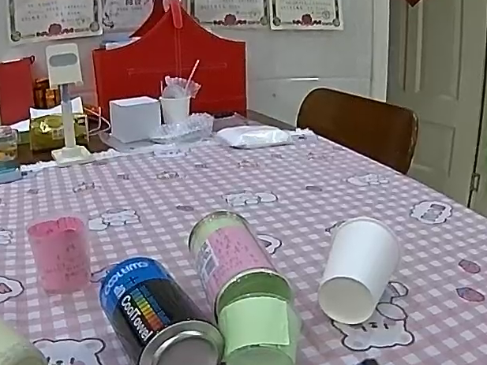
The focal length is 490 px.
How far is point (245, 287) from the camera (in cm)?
38.6
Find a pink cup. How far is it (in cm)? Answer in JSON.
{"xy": [58, 243], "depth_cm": 45.7}
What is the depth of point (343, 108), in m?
1.19
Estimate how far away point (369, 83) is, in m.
1.71
